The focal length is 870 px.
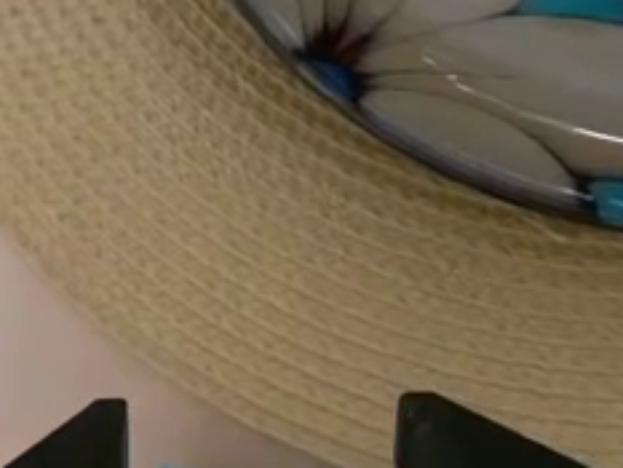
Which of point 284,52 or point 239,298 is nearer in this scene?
point 284,52

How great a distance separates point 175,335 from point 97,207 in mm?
34

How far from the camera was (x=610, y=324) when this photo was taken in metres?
0.183

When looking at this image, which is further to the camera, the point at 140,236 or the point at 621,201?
the point at 140,236

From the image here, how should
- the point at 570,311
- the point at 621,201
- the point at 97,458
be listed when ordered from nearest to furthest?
the point at 97,458, the point at 621,201, the point at 570,311

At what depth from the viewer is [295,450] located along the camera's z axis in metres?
0.189

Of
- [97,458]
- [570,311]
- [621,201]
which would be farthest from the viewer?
[570,311]

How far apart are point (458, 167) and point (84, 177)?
0.084 m

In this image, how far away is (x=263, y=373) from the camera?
0.618 feet

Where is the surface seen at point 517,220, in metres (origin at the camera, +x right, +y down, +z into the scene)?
(0.041, -0.002, 0.186)

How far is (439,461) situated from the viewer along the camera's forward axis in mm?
93

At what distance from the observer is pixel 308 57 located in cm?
16.8

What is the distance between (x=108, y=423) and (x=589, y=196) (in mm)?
102

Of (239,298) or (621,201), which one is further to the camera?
(239,298)

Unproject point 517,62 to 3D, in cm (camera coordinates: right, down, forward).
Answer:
(3.9, -3.3, 17.7)

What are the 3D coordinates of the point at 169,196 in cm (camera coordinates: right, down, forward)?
(-3.2, -0.8, 19.2)

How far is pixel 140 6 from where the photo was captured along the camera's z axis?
196 millimetres

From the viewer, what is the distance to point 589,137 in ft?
0.555

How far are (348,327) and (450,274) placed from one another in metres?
0.024

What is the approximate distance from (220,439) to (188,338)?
24 millimetres

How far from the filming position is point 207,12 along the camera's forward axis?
19.5 cm

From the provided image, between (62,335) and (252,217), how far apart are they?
5.2 centimetres

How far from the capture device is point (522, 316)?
0.185 metres
